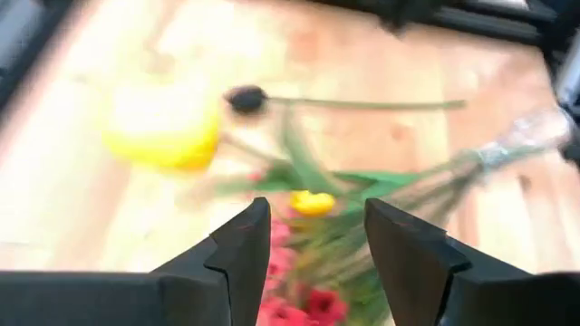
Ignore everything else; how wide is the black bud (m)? ~0.046 m
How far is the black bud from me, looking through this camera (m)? ~0.339 m
